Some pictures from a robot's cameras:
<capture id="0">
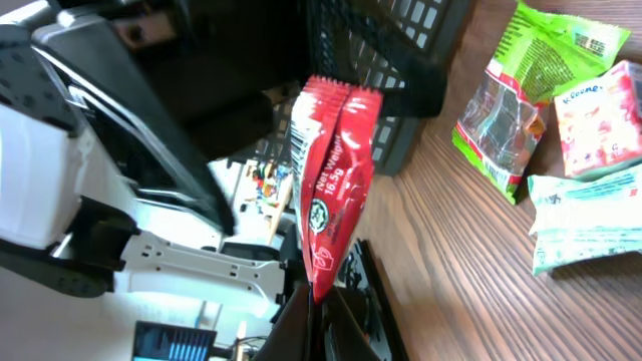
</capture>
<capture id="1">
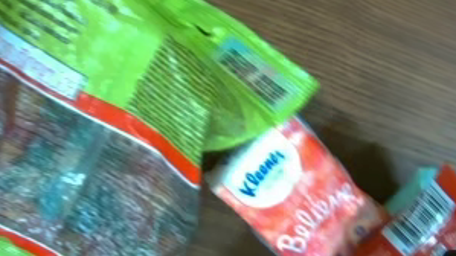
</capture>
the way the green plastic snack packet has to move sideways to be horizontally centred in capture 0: left.
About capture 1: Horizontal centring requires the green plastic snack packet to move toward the right.
